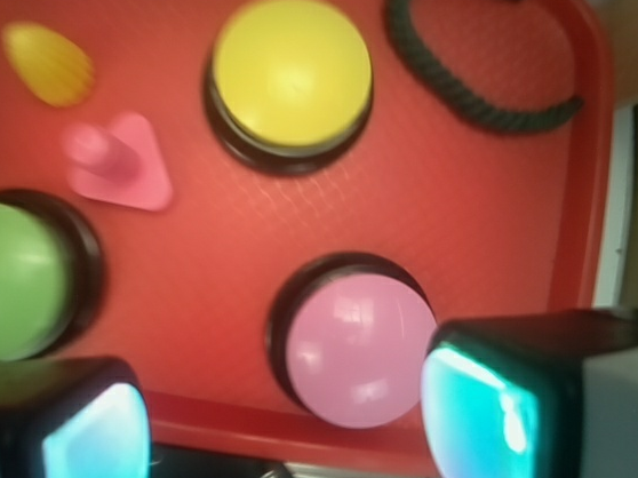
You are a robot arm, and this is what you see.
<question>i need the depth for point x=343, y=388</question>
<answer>16.7cm.</answer>
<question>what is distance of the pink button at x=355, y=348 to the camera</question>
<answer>16.8cm.</answer>
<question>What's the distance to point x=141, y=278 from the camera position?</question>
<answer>18.4cm.</answer>
